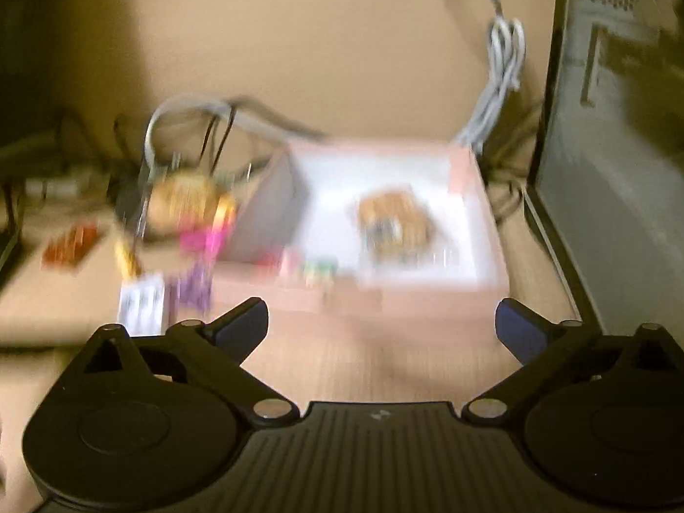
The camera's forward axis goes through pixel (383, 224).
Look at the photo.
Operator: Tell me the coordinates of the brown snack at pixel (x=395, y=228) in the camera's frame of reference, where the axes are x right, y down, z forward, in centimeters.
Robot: (1.1, 0.7, 31.9)
